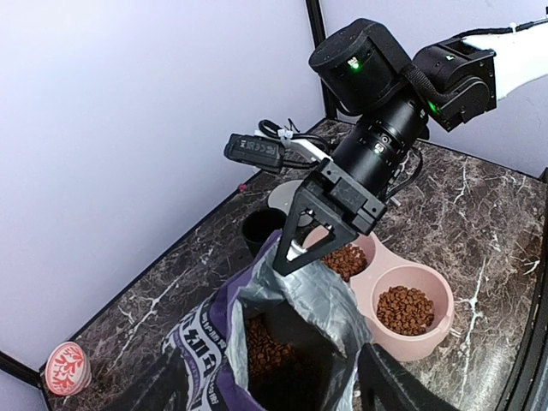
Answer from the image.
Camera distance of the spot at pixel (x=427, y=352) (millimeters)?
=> 353
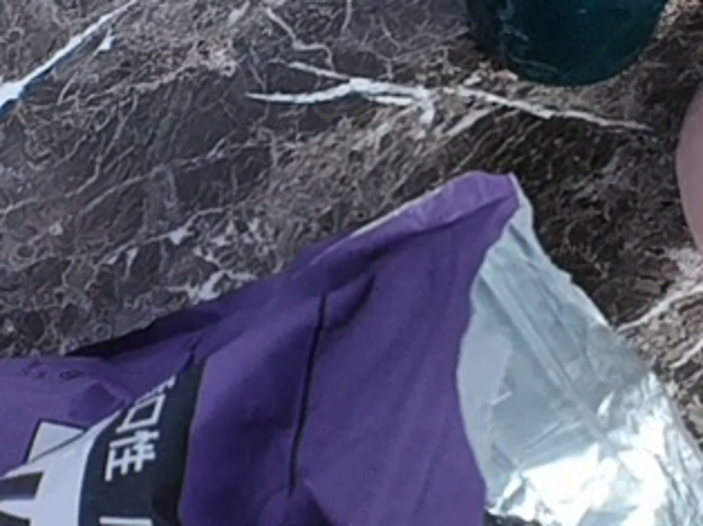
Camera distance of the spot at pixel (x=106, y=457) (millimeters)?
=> 120
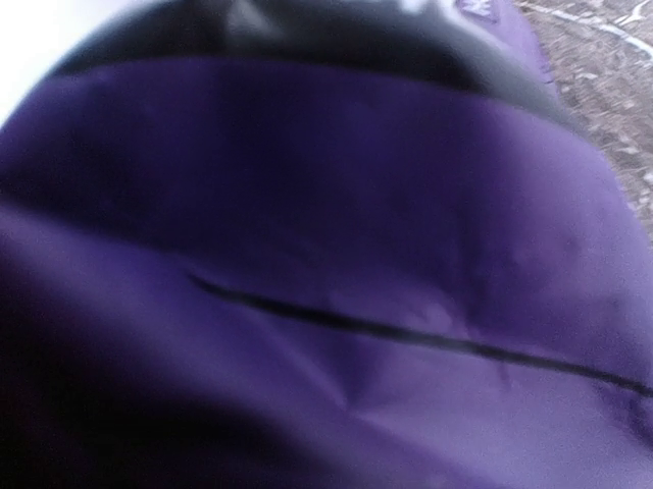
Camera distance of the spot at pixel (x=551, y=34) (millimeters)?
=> 207
